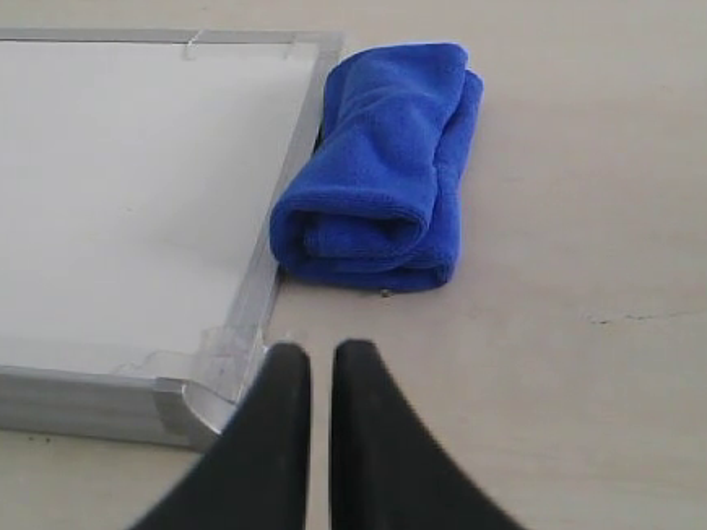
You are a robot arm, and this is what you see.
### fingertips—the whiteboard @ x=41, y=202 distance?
The gap between the jaw tips and the whiteboard @ x=41, y=202 is about 34.4 cm.

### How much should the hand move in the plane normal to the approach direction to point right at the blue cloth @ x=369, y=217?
The sideways and vertical offset from the gripper's axis to the blue cloth @ x=369, y=217 is 2.1 cm to the right and 5.6 cm down.

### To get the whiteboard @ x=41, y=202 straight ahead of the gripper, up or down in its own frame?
In the gripper frame, pointing straight at the whiteboard @ x=41, y=202 requires the gripper to move down.

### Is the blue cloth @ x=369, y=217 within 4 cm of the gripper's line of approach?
no

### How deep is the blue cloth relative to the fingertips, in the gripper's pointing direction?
The forward offset of the blue cloth from the gripper's fingertips along the tool axis is 20.4 cm.

